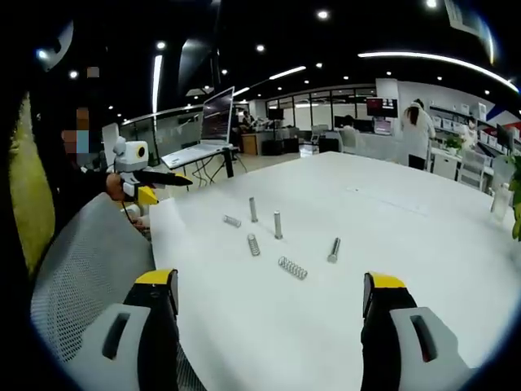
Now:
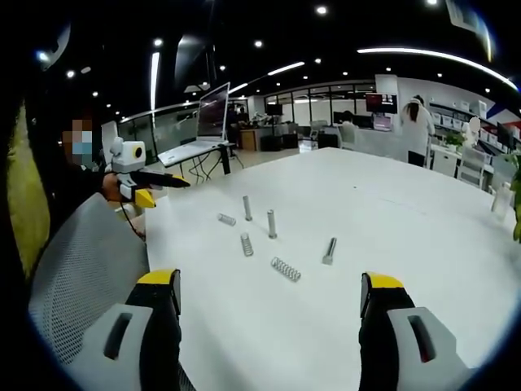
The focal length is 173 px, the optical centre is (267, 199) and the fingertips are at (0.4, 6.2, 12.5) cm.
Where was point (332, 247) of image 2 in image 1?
[336, 246]
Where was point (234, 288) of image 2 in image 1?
[241, 287]
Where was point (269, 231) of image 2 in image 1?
[275, 232]
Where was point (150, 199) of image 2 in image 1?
[152, 196]
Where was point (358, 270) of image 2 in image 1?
[361, 269]
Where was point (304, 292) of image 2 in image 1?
[309, 291]
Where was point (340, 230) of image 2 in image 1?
[343, 230]
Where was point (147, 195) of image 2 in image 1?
[150, 192]
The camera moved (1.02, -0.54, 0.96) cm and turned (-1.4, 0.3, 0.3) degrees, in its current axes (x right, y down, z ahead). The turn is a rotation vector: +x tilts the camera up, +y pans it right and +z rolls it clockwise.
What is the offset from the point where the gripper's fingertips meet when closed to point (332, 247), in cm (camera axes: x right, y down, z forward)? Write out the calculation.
Match in image 1: (336, 246)
Lens distortion: small
Without the rotation = (336, 246) rotated by (1.4, -0.3, -0.3) degrees = (335, 241)
Disparity in y = 241 - 247 = -6 px, too small to triangulate
Depth ≈ 27.7 cm
Right of the camera ≈ 11.3 cm
Down from the camera ≈ 8.4 cm
Offset = (right, down, depth) - fingertips = (11.3, 8.4, 27.7) - (0.4, 6.2, 12.5) = (10.9, 2.2, 15.2) cm
Between the fingers? no
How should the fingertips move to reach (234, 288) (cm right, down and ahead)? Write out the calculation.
Match in image 1: (241, 287)
Lens distortion: too large to triangulate
Depth ≈ 22.7 cm
Right of the camera ≈ -4.9 cm
Down from the camera ≈ 13.2 cm
Offset = (right, down, depth) - fingertips = (-4.9, 13.2, 22.7) - (0.4, 6.2, 12.5) = (-5.3, 7.0, 10.2) cm
Between the fingers? no
